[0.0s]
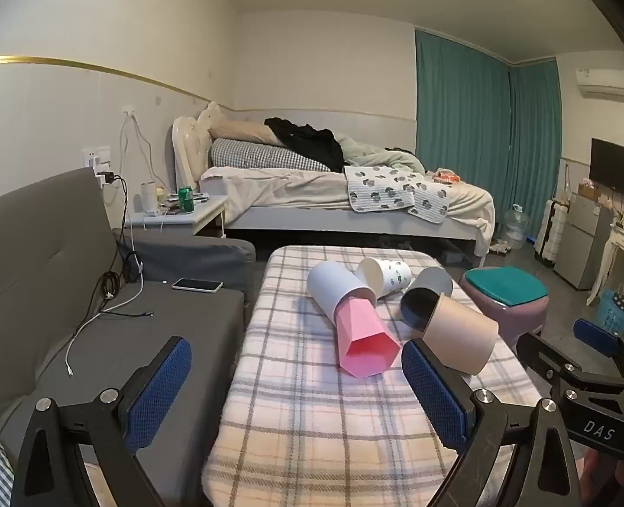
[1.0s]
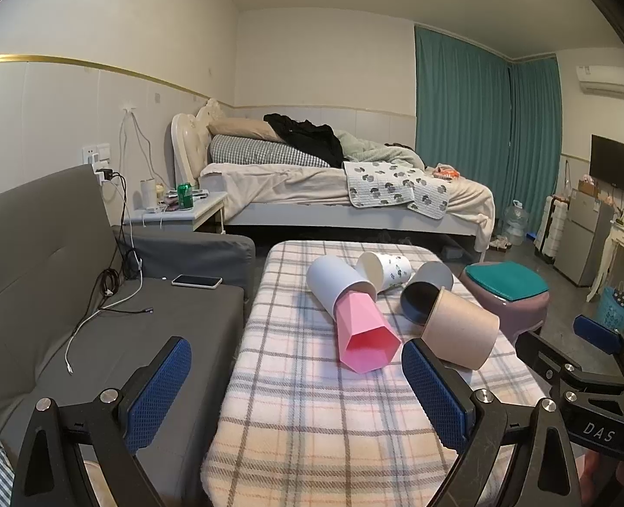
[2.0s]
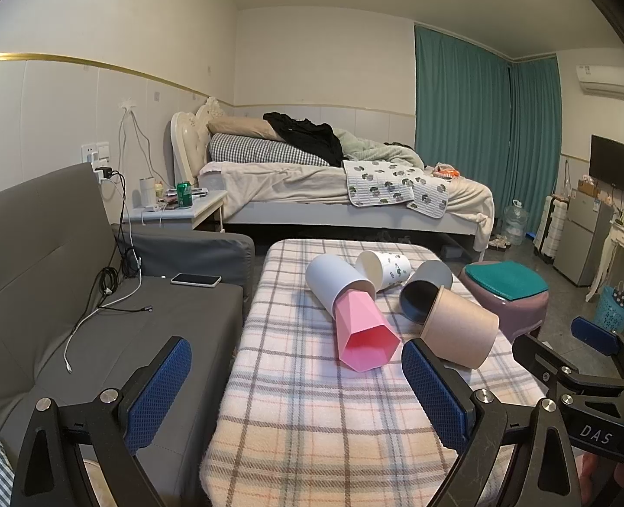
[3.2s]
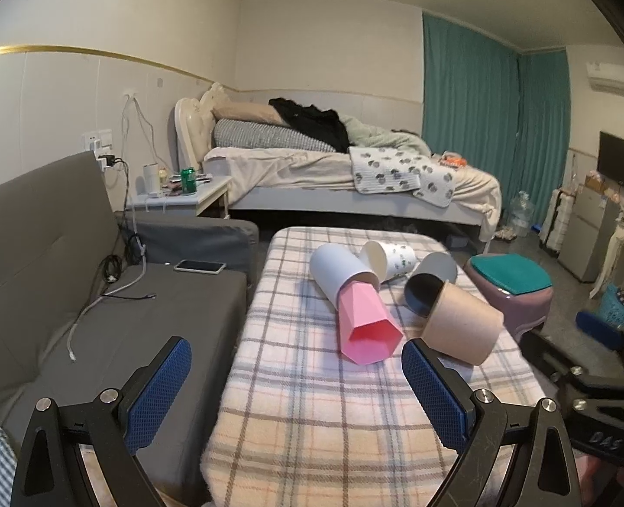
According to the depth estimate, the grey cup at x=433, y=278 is 35 cm from the camera.
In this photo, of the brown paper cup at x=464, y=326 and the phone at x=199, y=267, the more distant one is the phone.
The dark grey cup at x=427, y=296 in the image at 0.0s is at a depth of 36 cm.
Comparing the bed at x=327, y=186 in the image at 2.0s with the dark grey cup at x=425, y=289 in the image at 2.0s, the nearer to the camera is the dark grey cup.
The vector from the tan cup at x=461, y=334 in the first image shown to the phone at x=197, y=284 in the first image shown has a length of 79 cm.
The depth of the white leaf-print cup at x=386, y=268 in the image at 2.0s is 41 cm.
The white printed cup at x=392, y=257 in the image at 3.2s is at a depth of 41 cm.
